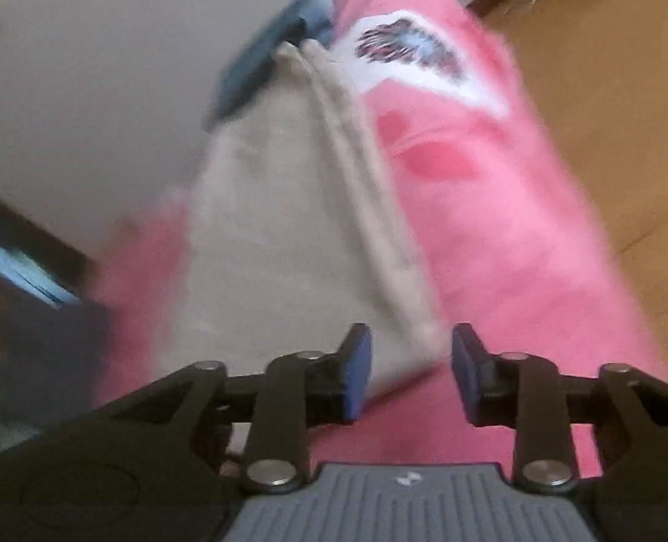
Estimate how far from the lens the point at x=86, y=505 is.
The camera is 2 in from the point at x=86, y=505.

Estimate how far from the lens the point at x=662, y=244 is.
The camera is 23 in from the point at x=662, y=244.

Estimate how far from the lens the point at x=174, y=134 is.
The camera is 63 in from the point at x=174, y=134.

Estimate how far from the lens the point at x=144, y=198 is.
The camera is 71 in from the point at x=144, y=198.

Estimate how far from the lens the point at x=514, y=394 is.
The camera is 4 in from the point at x=514, y=394.

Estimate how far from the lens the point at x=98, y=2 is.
The camera is 48 in from the point at x=98, y=2.

